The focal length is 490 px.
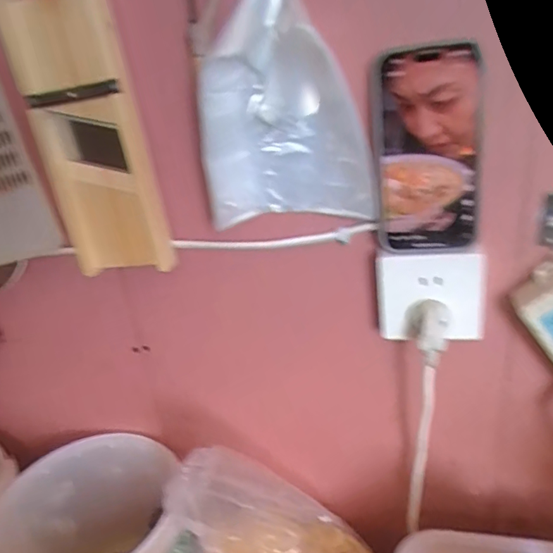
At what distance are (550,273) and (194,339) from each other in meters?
0.360

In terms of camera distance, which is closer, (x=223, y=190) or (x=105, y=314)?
(x=223, y=190)

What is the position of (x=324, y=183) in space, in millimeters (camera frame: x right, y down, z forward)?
(43, -83, 432)

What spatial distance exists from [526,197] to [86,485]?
2.053ft

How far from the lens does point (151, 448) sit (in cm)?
64.5

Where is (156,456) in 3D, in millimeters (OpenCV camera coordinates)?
(-159, 238, 646)

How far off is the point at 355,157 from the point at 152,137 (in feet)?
0.591

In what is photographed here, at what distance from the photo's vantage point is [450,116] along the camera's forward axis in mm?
381

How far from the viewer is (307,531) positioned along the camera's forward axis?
55.9 centimetres

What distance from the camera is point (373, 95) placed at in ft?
1.277

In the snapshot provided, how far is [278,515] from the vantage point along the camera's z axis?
54.6 centimetres

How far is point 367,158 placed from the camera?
409mm

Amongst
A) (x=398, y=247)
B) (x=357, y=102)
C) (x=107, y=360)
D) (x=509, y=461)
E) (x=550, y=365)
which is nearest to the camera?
(x=357, y=102)

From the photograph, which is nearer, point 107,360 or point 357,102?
point 357,102

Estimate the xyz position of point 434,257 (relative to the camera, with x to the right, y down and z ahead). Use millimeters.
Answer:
(138, -16, 425)

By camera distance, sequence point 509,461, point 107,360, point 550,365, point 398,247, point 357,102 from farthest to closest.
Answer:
point 107,360 → point 509,461 → point 550,365 → point 398,247 → point 357,102

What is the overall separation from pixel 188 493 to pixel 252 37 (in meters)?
0.404

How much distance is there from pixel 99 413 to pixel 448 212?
20.06 inches

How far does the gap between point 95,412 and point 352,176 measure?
46.9cm

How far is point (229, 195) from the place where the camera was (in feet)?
1.388

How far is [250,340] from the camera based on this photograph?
0.541 m

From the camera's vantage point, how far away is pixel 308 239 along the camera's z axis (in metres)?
0.458

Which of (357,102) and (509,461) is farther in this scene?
(509,461)
